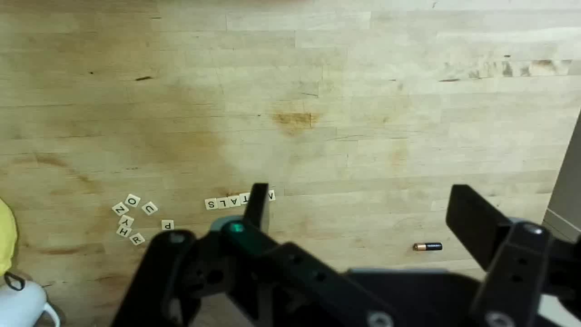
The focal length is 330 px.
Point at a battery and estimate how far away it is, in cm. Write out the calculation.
Position in the image: (427, 246)
Endpoints: (412, 246), (442, 246)
Size in pixels = 442 − 412 = 30 px
True size ≈ 5.4 cm
Distance from the camera = focal length × true size ÷ size in pixels = 330 × 5.4 ÷ 30 = 59.4 cm
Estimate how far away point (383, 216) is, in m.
0.588
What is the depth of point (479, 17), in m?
0.464
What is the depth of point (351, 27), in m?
0.455
